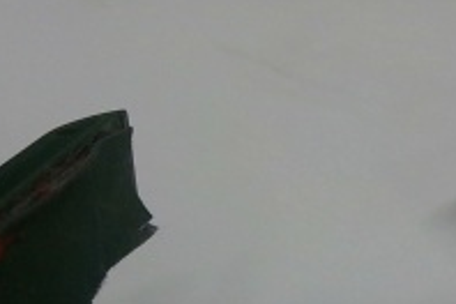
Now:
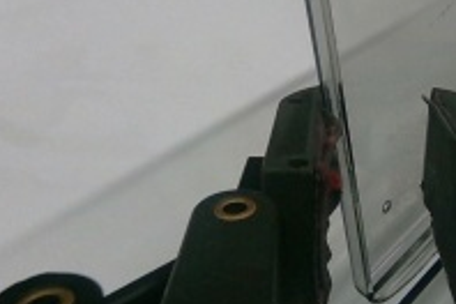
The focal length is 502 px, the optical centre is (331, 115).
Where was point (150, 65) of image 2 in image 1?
[350, 56]
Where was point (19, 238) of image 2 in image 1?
[284, 113]
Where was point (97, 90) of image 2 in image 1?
[318, 60]
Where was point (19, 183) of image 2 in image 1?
[279, 90]
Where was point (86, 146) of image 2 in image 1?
[315, 83]
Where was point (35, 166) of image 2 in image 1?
[287, 85]
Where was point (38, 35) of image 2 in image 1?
[277, 24]
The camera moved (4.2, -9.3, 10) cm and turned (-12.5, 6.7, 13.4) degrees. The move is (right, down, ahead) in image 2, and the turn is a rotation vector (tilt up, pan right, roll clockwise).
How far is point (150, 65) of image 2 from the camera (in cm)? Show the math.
Match in image 1: (350, 56)
Lens distortion: small
With the camera's turn undone = (350, 56) rotated by (12.5, -6.7, -13.4) degrees = (263, -55)
Disparity in y = -55 - 65 = -120 px
Pixels from centre = -55 - 115 = -170 px
Depth = (focal length · move down - pixels from centre · move ahead) / disparity = (502 · (-9.3) - (-170) · 10) / (-120) = (-4668.6 - (-1700)) / (-120) = -2968.6 / (-120) = 24.7 cm
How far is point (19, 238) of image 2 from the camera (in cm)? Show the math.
Match in image 1: (284, 113)
Lens distortion: small
With the camera's turn undone = (284, 113) rotated by (12.5, -6.7, -13.4) degrees = (210, 20)
Disparity in y = 20 - 238 = -218 px
Pixels from centre = 20 - 115 = -95 px
Depth = (focal length · move down - pixels from centre · move ahead) / disparity = (502 · (-9.3) - (-95) · 10) / (-218) = (-4668.6 - (-950)) / (-218) = -3718.6 / (-218) = 17.1 cm
